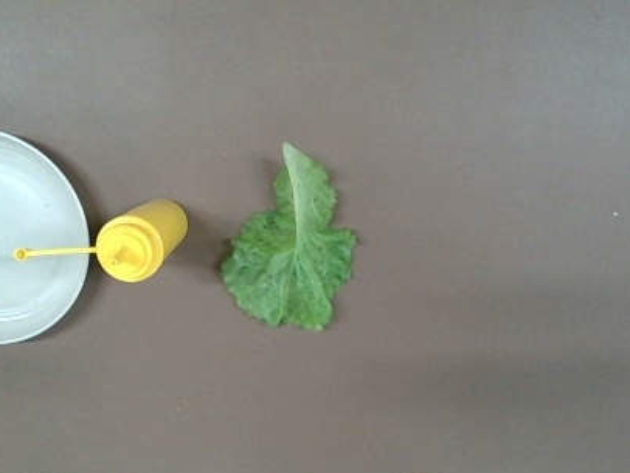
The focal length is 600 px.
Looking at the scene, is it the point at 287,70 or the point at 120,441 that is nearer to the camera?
the point at 287,70

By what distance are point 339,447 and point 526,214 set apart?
0.949ft

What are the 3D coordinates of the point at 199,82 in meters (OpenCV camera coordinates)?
(-0.103, -0.136, 0.537)

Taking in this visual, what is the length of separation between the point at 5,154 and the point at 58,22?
0.411 ft

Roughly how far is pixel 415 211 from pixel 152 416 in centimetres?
32.5

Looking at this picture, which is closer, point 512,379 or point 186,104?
point 186,104

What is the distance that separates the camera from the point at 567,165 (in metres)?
0.562

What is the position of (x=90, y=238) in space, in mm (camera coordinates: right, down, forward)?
(-211, 1, 553)

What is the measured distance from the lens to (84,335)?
0.566 meters

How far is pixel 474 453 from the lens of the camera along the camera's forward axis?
0.601 metres

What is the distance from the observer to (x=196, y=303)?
56.7 cm

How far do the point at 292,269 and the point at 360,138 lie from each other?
13.3 centimetres

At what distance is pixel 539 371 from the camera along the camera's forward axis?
591 millimetres

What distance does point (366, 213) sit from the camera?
56.1cm

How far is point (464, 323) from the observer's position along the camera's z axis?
0.580 metres

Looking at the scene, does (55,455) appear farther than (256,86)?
Yes

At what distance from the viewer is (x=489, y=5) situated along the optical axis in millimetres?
538

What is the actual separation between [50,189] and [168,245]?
152 mm

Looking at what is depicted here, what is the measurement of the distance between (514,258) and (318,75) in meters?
0.247

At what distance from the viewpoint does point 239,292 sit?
55.8cm

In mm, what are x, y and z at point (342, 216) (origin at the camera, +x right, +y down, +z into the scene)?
(24, -18, 561)
